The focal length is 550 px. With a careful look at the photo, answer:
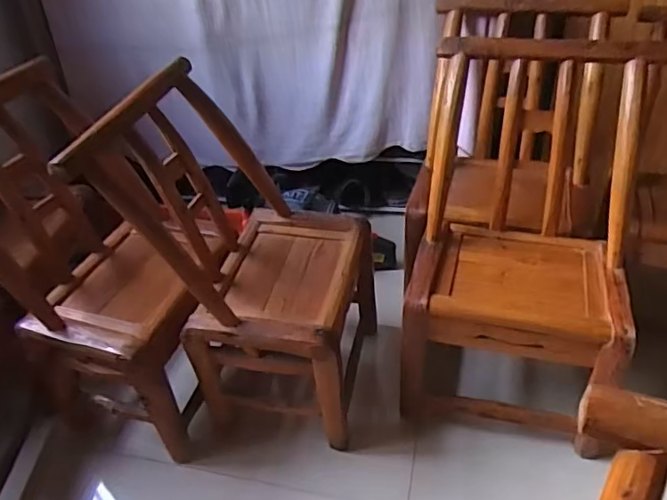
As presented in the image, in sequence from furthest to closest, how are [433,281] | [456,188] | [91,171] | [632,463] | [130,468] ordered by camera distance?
[456,188] > [130,468] > [433,281] > [91,171] > [632,463]

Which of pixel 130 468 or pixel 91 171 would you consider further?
pixel 130 468

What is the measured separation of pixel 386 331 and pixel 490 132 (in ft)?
1.743

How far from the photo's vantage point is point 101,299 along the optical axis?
1025 millimetres

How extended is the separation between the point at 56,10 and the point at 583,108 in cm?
135.8

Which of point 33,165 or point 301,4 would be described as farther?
point 301,4

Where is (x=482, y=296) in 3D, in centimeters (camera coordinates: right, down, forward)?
(25.9, 8.1, 95.2)

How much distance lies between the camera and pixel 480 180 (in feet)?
4.017

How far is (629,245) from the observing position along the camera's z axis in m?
1.067

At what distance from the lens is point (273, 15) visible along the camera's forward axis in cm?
134.6

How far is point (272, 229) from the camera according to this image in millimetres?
1160

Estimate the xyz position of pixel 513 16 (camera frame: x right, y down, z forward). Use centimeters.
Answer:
(38.1, -49.5, 116.0)

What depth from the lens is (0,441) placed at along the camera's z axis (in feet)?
3.250

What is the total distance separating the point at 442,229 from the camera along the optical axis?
1.075 metres

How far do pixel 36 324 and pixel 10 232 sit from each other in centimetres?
16.9

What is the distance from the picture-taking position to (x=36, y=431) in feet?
3.511

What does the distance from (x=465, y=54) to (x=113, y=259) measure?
0.793 m

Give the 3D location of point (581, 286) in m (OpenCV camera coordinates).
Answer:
(0.426, 0.064, 0.942)

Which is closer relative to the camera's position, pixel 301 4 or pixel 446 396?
pixel 446 396

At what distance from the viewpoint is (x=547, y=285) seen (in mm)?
961

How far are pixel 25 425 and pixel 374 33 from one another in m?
1.138

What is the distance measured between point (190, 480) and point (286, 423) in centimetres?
21.2

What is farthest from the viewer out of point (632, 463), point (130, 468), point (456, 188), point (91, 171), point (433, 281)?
point (456, 188)
